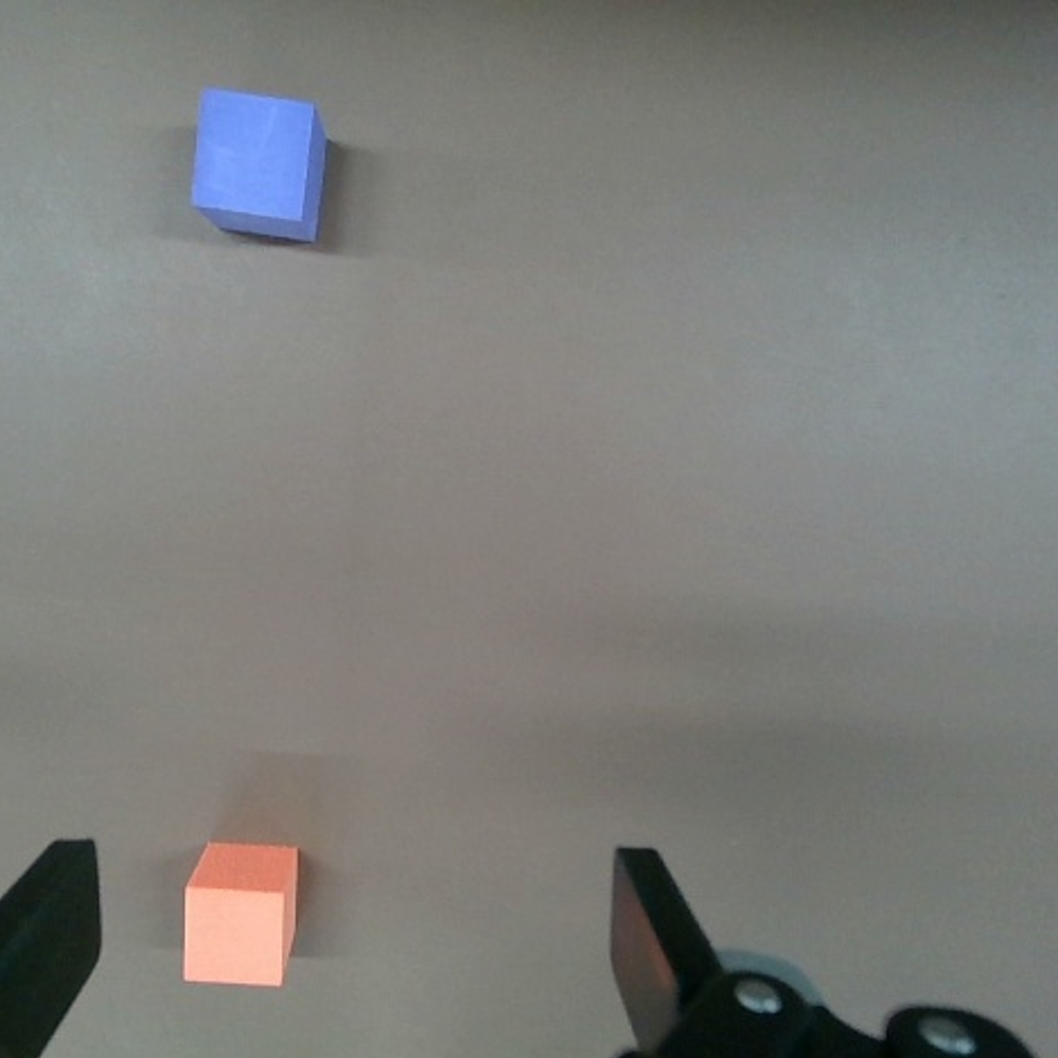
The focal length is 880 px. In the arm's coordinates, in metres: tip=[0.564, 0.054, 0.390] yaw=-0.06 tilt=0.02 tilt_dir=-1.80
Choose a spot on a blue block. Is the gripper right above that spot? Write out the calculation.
Blue block: pixel (258, 145)
Going straight down, the gripper lands at: (399, 557)
Error right in the picture ≈ -0.070 m
Error up in the picture ≈ 0.227 m
Picture right, in the arm's axes = (cos(yaw), sin(yaw)) = (cos(-0.06), sin(-0.06)) = (0.998, -0.060)
Picture up, in the arm's axes = (-sin(yaw), cos(yaw)) = (0.060, 0.998)
Move = error right × picture right + error up × picture up = -0.070 × (0.998, -0.060) + 0.227 × (0.060, 0.998) = (-0.056, 0.231) m
Target = tip + move = (0.564, 0.054) + (-0.056, 0.231) = (0.508, 0.285) m
Length of the move = √((-0.056)² + 0.231²) = 0.238 m
Lined up (within 0.02 m)? 0.238 ≥ 0.02, so no
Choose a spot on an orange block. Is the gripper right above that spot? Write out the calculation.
Orange block: pixel (242, 885)
Going straight down, the gripper lands at: (399, 557)
Error right in the picture ≈ -0.098 m
Error up in the picture ≈ -0.196 m
Picture right, in the arm's axes = (cos(yaw), sin(yaw)) = (cos(-0.06), sin(-0.06)) = (0.998, -0.060)
Picture up, in the arm's axes = (-sin(yaw), cos(yaw)) = (0.060, 0.998)
Move = error right × picture right + error up × picture up = -0.098 × (0.998, -0.060) + (-0.196) × (0.060, 0.998) = (-0.110, -0.190) m
Target = tip + move = (0.564, 0.054) + (-0.110, -0.190) = (0.454, -0.136) m
Length of the move = √((-0.110)² + (-0.190)²) = 0.220 m
Lined up (within 0.02 m)? 0.220 ≥ 0.02, so no
